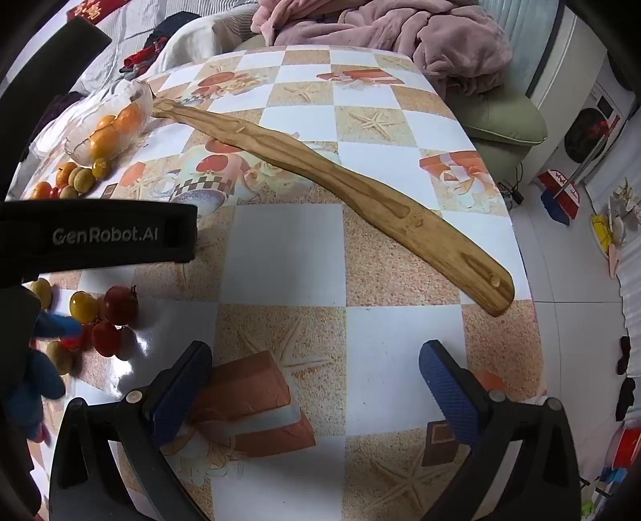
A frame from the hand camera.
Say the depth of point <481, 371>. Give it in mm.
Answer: Maybe 102 mm.
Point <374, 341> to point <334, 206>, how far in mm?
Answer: roughly 81 mm
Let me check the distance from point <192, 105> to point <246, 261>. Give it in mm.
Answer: Best guess: 229 mm.
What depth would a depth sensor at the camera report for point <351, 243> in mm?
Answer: Approximately 134 mm.
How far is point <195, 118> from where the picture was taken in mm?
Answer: Depth: 182 mm.
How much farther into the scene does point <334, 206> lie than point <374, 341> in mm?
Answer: About 31 mm.
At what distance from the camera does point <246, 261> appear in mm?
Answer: Somewhere near 130 mm.
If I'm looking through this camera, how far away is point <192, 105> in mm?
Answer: Approximately 209 mm.
